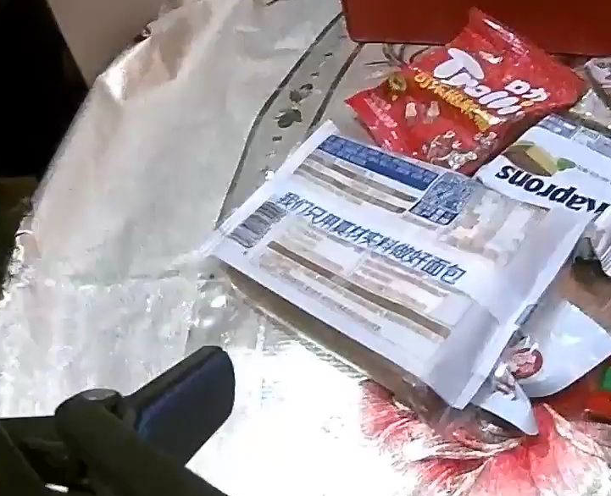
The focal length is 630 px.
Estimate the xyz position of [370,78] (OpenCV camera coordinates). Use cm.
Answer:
(3.5, -9.6, 34.9)

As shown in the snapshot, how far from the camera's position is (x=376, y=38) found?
1.208 ft

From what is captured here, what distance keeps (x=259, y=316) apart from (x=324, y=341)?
45 mm

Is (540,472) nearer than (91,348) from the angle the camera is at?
Yes

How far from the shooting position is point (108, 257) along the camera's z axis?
307 mm

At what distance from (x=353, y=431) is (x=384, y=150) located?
12.3cm

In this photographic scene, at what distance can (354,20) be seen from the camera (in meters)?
0.364

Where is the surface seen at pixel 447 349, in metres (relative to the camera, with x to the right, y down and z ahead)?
(0.046, 0.033, 0.201)

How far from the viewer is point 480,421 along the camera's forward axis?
21.4 centimetres

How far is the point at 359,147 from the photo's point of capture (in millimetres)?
283

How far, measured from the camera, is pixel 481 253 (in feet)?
0.720

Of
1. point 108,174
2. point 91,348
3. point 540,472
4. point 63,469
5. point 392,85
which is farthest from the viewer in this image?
point 108,174

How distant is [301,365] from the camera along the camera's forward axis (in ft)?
0.816

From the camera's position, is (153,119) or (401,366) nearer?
(401,366)

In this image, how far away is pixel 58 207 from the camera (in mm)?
325

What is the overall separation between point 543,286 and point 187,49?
0.291m

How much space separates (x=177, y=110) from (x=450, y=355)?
238 mm

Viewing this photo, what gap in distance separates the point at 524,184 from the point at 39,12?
0.959 feet

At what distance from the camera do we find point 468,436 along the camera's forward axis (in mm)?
213

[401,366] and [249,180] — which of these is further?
[249,180]

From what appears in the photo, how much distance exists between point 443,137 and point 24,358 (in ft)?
0.739

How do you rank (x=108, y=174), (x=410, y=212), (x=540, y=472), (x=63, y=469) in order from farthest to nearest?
(x=108, y=174) > (x=410, y=212) > (x=540, y=472) > (x=63, y=469)

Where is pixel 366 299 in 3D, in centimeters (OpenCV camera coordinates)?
(2.2, 1.8, 22.6)
